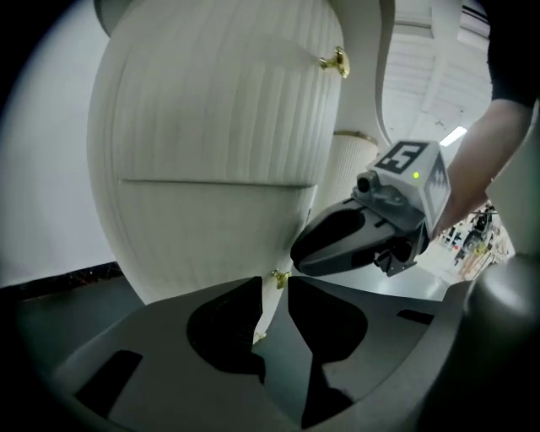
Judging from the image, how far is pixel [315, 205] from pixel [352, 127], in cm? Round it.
I get 48 centimetres.
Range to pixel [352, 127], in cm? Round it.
It's roughly 47 centimetres from the lens.
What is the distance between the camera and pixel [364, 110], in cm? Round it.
Depth: 31 centimetres.
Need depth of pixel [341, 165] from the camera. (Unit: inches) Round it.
Somewhere near 24 inches.
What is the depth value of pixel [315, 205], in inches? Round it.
It's about 31 inches away.
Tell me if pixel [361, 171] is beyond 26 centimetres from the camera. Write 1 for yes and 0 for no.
1
